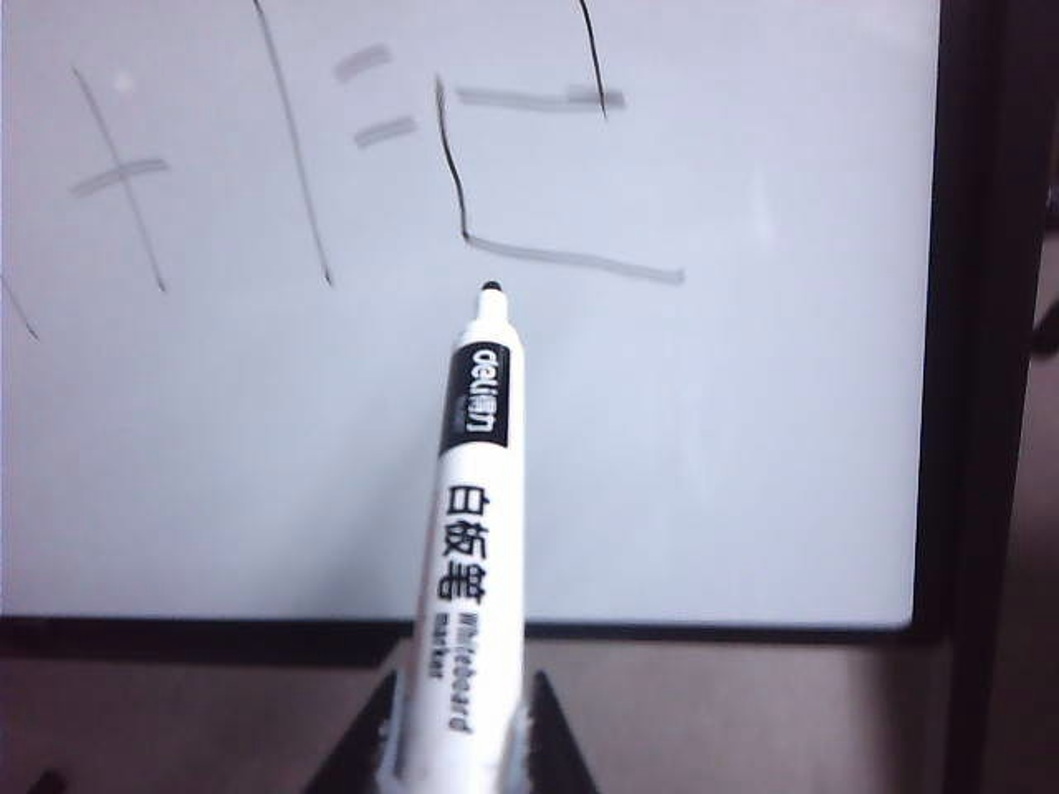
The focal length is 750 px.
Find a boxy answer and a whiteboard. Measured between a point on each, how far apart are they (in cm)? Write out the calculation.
Boxy answer: pixel (546, 166), depth ~ 32.9 cm
Whiteboard: pixel (728, 447), depth ~ 38.4 cm
Gap in the image plane ~ 15.8 cm
Depth gap = 38.4 - 32.9 = 5.5 cm
Total distance = sqrt(gap in the image plane**2 + depth gap**2) = sqrt(15.8**2 + 5.5**2) = 16.7 cm
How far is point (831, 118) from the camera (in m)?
0.299
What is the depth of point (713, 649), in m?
0.473
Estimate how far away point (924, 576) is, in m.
0.397
